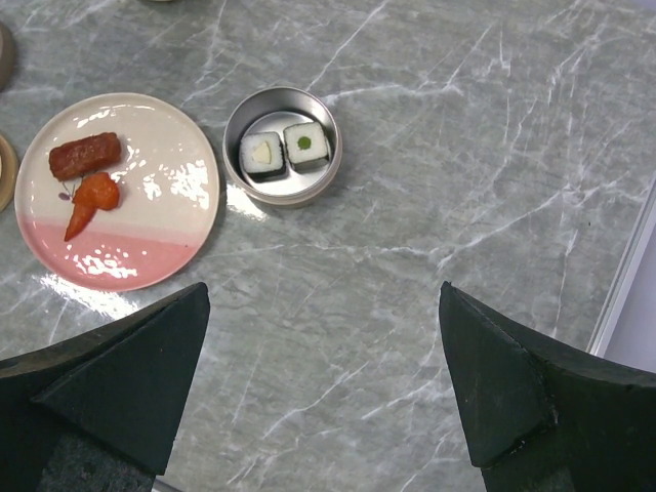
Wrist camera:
Input: Depth of the pink-and-cream plate seen at (155, 219) from the viewer?
1) 42 centimetres 2) 19 centimetres 3) 28 centimetres 4) 13 centimetres
Output: 1
Input: which of the spot at pixel (141, 396) and the spot at pixel (183, 166) does the camera see from farther away
1) the spot at pixel (141, 396) 2) the spot at pixel (183, 166)
Output: 2
Input: Could you estimate how far the spot at pixel (343, 242) is from the camera?
1) 22 centimetres 2) 43 centimetres
Output: 2
Input: So how far away from us is the spot at pixel (631, 268) in this picture?
1) 44 centimetres 2) 96 centimetres
Output: 1
Input: How far away does the spot at pixel (122, 292) sit from the point where this was shot?
1) 42 centimetres 2) 25 centimetres
Output: 1
Input: Give me the range from the camera to the spot at pixel (282, 212).
1) 75 centimetres 2) 131 centimetres 3) 43 centimetres
Output: 3
Input: What is the depth value of the spot at pixel (40, 220)?
1) 69 centimetres 2) 41 centimetres
Output: 2
